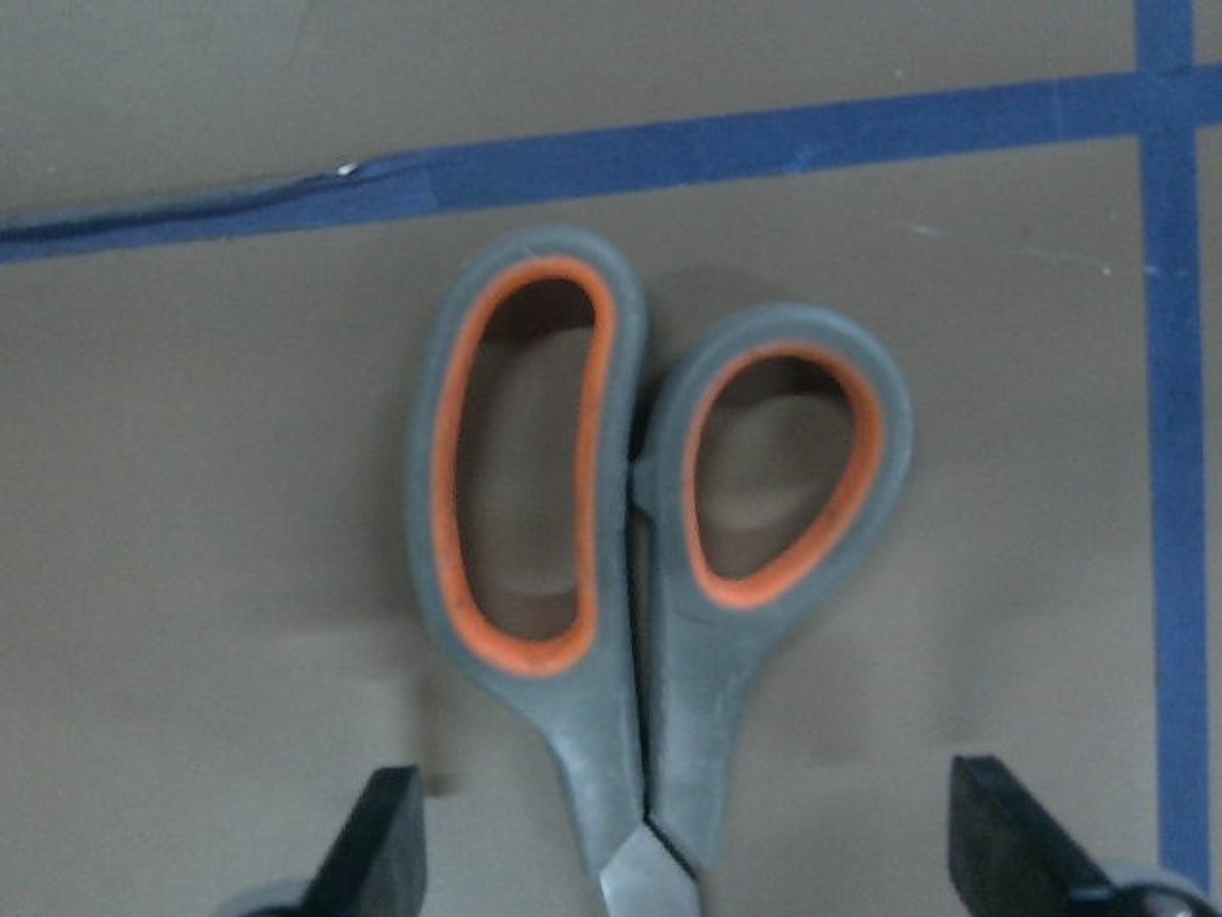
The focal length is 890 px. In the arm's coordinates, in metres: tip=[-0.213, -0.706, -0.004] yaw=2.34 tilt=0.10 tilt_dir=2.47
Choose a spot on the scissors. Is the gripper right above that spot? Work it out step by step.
Scissors: pixel (646, 801)
Going straight down, the gripper lands at: (680, 780)
Offset right in the picture ≈ -0.008 m
Offset up in the picture ≈ 0.002 m
Picture right, in the arm's axes = (cos(yaw), sin(yaw)) = (cos(2.34), sin(2.34)) = (-0.696, 0.718)
Picture up, in the arm's axes = (-sin(yaw), cos(yaw)) = (-0.718, -0.696)
Move = offset right × picture right + offset up × picture up = -0.008 × (-0.696, 0.718) + 0.002 × (-0.718, -0.696) = (0.004, -0.007) m
Target = tip + move = (-0.213, -0.706) + (0.004, -0.007) = (-0.209, -0.713) m
Length of the move = √(0.004² + (-0.007)²) = 0.008 m
Lined up (within 0.02 m)? 0.008 < 0.02, so yes
